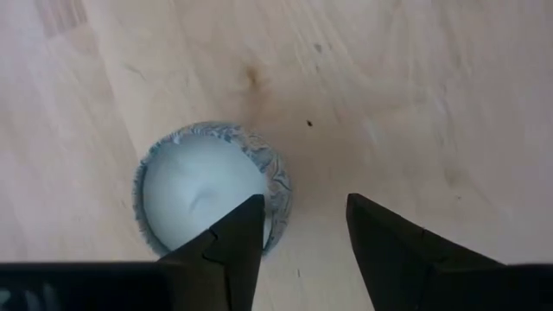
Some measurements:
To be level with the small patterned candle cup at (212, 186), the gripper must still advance 0.8 cm.
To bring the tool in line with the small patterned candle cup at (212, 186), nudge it left.
